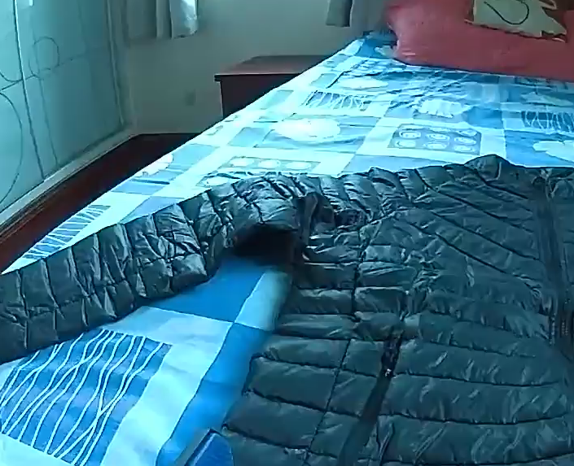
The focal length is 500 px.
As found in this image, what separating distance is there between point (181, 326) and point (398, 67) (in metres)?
1.214

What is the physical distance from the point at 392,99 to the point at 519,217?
0.618m

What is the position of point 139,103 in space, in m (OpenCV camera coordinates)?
(-0.849, -0.712, 2.615)

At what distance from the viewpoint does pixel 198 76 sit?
2401mm

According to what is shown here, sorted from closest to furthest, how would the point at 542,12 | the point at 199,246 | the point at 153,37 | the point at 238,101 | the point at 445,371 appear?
the point at 445,371
the point at 199,246
the point at 542,12
the point at 238,101
the point at 153,37

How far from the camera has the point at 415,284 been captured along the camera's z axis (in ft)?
1.498

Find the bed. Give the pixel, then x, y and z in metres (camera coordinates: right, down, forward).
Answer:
(46, 401), at (-0.232, 0.140, 0.401)

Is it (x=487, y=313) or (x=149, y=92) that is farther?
(x=149, y=92)

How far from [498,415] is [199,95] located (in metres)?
2.376

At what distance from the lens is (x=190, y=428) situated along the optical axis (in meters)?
0.365

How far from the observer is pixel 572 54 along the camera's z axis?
132.0cm

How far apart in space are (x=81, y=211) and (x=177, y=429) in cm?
45.1

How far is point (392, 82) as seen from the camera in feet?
4.123

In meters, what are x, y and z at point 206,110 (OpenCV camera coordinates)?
(-0.434, -0.620, 2.467)

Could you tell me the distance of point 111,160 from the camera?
2.523 m

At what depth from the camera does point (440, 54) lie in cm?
144.4

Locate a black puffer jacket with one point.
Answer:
(470, 401)

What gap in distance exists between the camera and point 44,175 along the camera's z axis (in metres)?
2.176

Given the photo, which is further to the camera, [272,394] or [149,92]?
[149,92]
